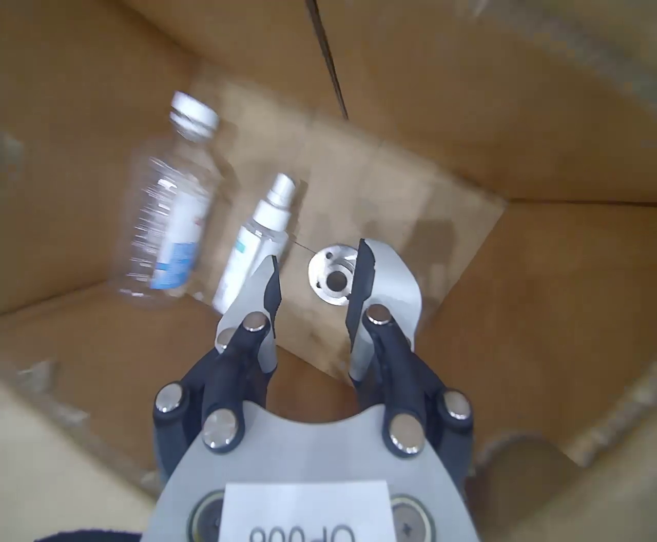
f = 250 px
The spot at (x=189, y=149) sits 19.6 centimeters from the camera.
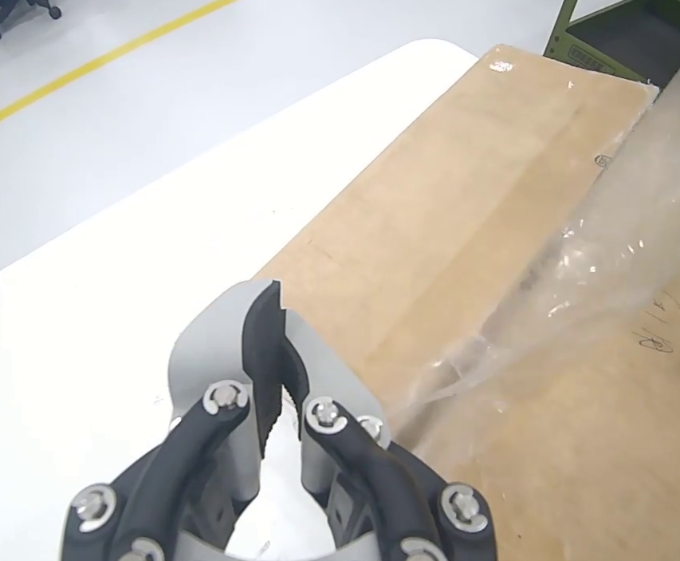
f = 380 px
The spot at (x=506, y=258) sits 22.7 centimeters from the camera.
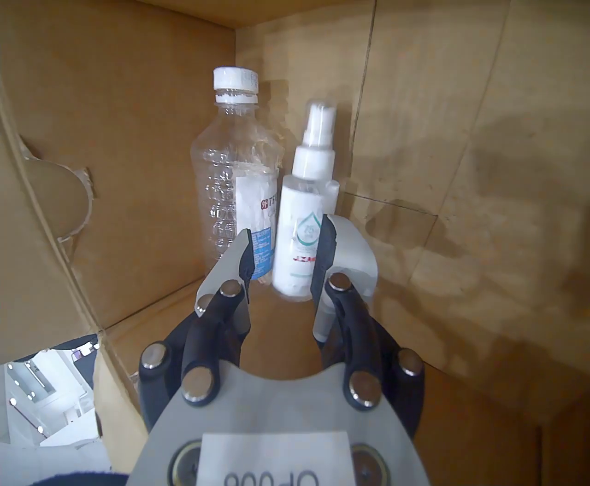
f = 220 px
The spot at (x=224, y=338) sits 7.1 centimeters from the camera.
